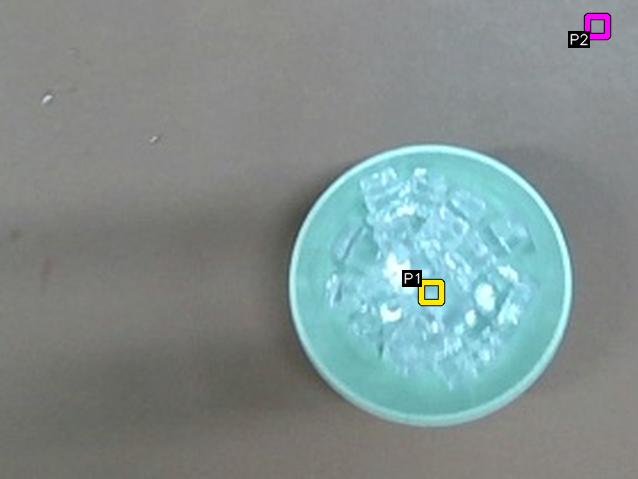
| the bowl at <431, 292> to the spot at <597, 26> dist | 16.4 centimeters |
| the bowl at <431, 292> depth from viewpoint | 44.8 centimeters |
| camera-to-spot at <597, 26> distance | 44.3 centimeters |
